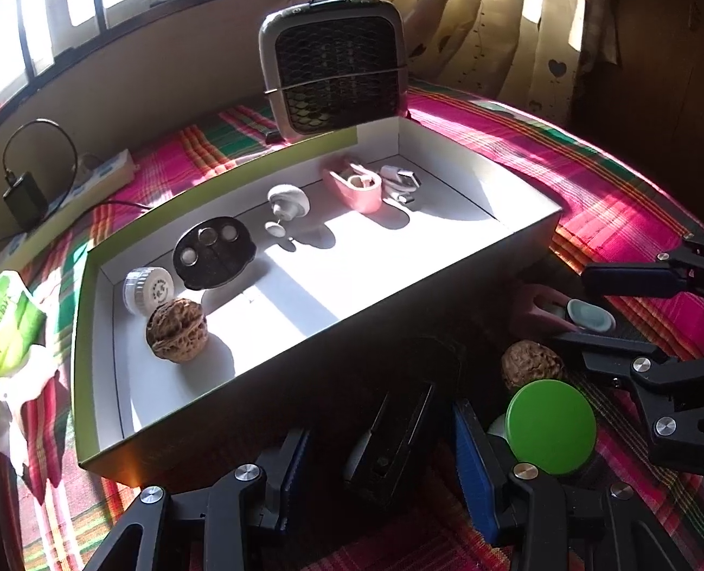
Prompt: Is the fan at (336, 63) less than 9.1 centimetres out from the lens?
a. Yes b. No
Response: b

Prompt: i need the depth for the walnut at (176, 329)
a. 20.1 centimetres b. 13.1 centimetres c. 8.5 centimetres d. 30.8 centimetres
Response: b

Prompt: Estimate the camera's range to the dark clip at (395, 442).
a. 15.9 centimetres b. 26.1 centimetres c. 5.9 centimetres d. 9.6 centimetres
Response: d

Prompt: Which object lies further away from the lens, the spot at pixel (422, 235) or the box at (298, 372)?
a. the spot at pixel (422, 235) b. the box at (298, 372)
Response: a

Prompt: I want to know how far the spot at pixel (139, 135) is from the camera.
a. 27.8 centimetres b. 42.5 centimetres c. 18.1 centimetres d. 65.2 centimetres
Response: b

Prompt: For this image, is the camera closer to the spot at pixel (365, 211) or not, when compared with the spot at pixel (639, 124)?
a. No b. Yes
Response: b

Prompt: The box at (298, 372) to the walnut at (176, 329), how far?
a. 12.6 centimetres b. 3.0 centimetres c. 6.1 centimetres
Response: c

